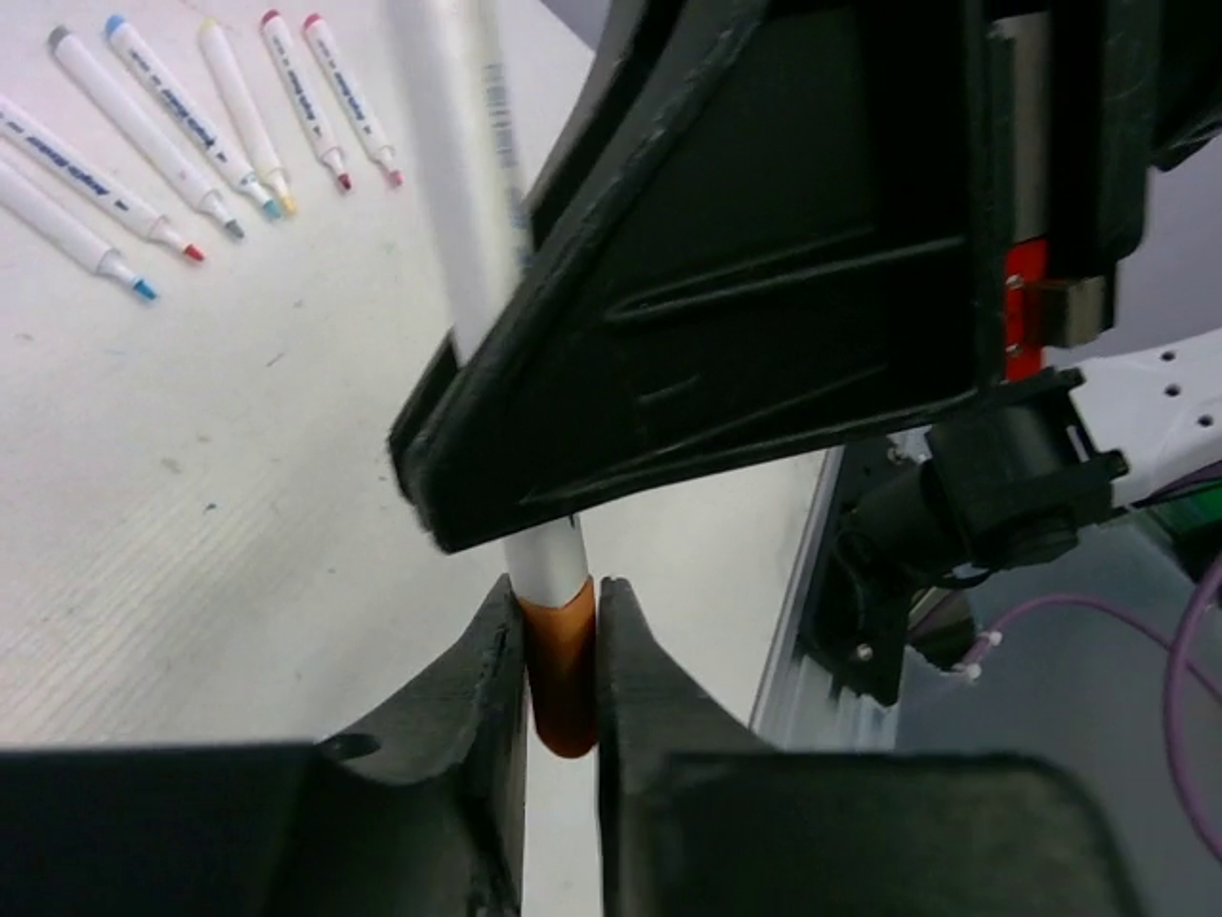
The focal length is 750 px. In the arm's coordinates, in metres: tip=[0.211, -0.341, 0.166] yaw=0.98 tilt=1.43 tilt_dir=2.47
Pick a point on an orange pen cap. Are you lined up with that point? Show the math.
Orange pen cap: at (562, 660)
Where the gripper would land if lowered straight down: (581, 587)
Error right in the image ≈ -0.013 m
Error up in the image ≈ -0.022 m
Image right, in the arm's axes = (cos(yaw), sin(yaw)) = (cos(0.98), sin(0.98)) = (0.557, 0.830)
Image up, in the arm's axes = (-sin(yaw), cos(yaw)) = (-0.830, 0.557)
Move = error right × image right + error up × image up = -0.013 × (0.557, 0.830) + (-0.022) × (-0.830, 0.557) = (0.011, -0.023) m
Target = tip + move = (0.211, -0.341) + (0.011, -0.023) = (0.222, -0.364) m
Length of the move = √(0.011² + (-0.023)²) = 0.025 m
Lined up (within 0.02 m)? 0.025 ≥ 0.02, so no
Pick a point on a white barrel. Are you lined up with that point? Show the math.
White barrel: at (459, 172)
Where the gripper would land if lowered straight down: (581, 587)
Error right in the image ≈ -0.052 m
Error up in the image ≈ 0.020 m
Image right, in the arm's axes = (cos(yaw), sin(yaw)) = (cos(0.98), sin(0.98)) = (0.557, 0.830)
Image up, in the arm's axes = (-sin(yaw), cos(yaw)) = (-0.830, 0.557)
Move = error right × image right + error up × image up = -0.052 × (0.557, 0.830) + 0.020 × (-0.830, 0.557) = (-0.046, -0.032) m
Target = tip + move = (0.211, -0.341) + (-0.046, -0.032) = (0.165, -0.373) m
Length of the move = √((-0.046)² + (-0.032)²) = 0.056 m
Lined up (within 0.02 m)? 0.056 ≥ 0.02, so no
